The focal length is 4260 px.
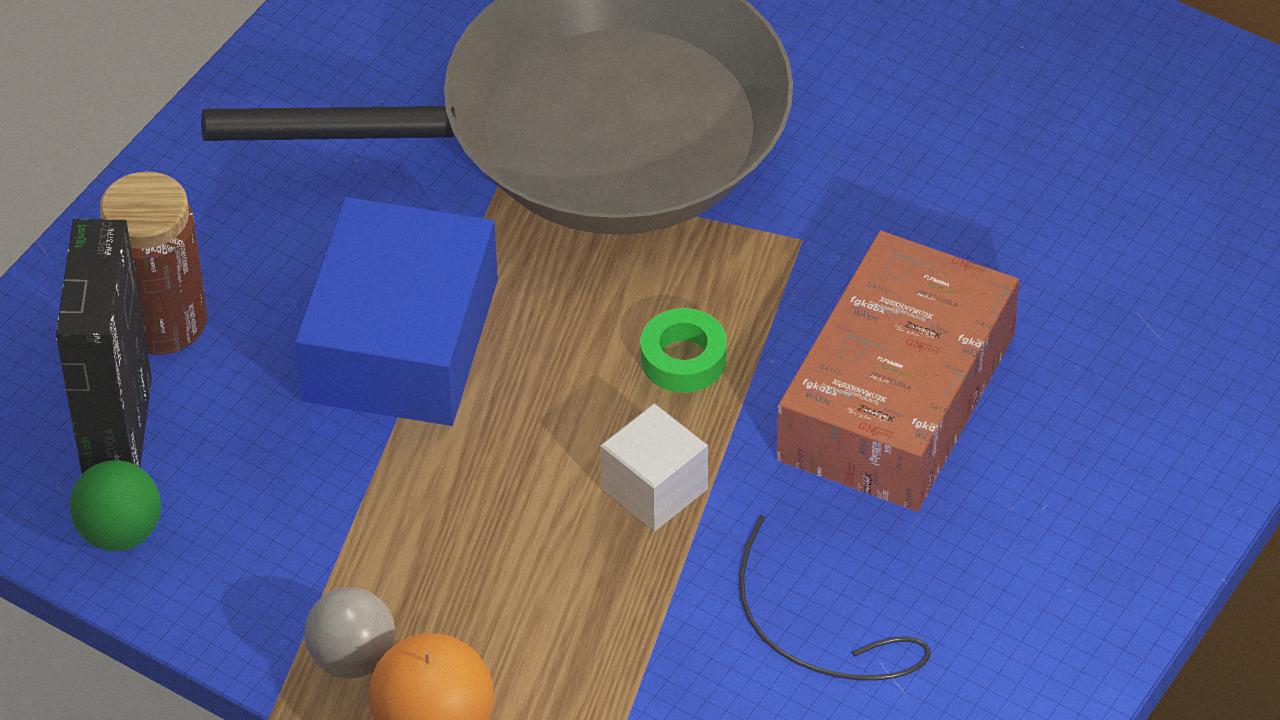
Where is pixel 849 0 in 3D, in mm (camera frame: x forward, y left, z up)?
(3037, -149, 256)

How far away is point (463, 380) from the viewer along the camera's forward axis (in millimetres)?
2808

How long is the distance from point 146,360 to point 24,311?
0.12 meters

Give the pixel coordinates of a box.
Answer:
[103, 344]

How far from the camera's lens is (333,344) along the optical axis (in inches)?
108.67

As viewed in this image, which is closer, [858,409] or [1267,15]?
[858,409]

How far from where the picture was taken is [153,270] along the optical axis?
2.76 m

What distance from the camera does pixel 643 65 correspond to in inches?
117.87

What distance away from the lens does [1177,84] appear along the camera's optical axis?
298.2 centimetres

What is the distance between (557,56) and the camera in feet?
9.84

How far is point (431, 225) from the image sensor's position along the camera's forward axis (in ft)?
9.26

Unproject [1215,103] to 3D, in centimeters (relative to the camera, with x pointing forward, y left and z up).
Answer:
(297.1, -40.1, 17.9)

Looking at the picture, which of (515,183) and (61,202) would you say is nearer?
(515,183)

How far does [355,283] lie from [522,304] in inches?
5.07

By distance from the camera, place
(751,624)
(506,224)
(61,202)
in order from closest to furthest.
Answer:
(751,624) → (506,224) → (61,202)

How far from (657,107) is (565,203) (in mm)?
109

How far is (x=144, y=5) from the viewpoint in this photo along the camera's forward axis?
4.24 meters

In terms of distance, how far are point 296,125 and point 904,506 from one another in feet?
1.63
